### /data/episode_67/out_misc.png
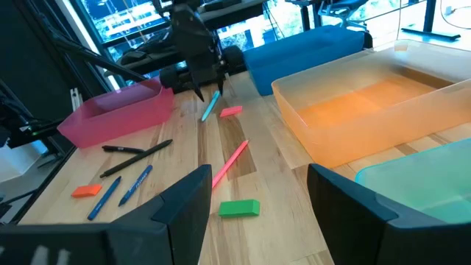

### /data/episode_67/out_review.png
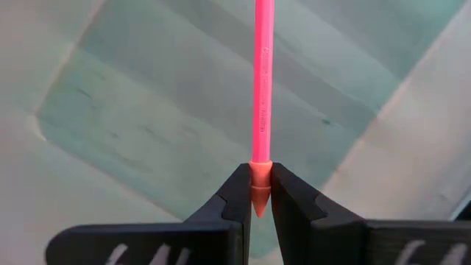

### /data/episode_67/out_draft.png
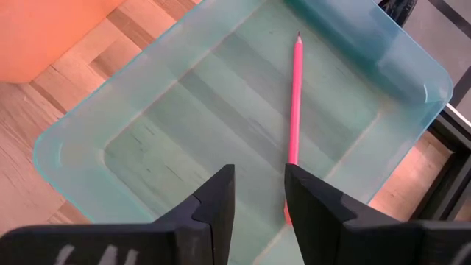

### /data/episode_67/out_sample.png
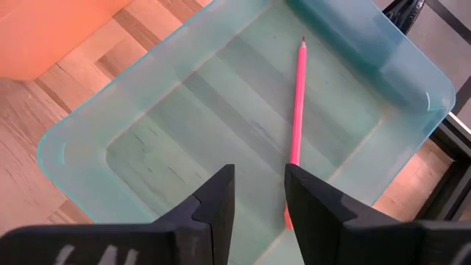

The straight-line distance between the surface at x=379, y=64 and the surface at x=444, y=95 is 6 centimeters.
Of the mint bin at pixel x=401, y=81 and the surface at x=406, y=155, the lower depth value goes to the surface at x=406, y=155.
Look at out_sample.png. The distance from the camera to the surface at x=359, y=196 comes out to 24 centimeters.
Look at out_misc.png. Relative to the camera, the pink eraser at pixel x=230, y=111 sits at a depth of 52 centimeters.
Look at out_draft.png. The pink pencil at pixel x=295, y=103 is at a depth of 24 centimeters.
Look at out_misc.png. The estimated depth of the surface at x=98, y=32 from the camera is 337 centimeters.
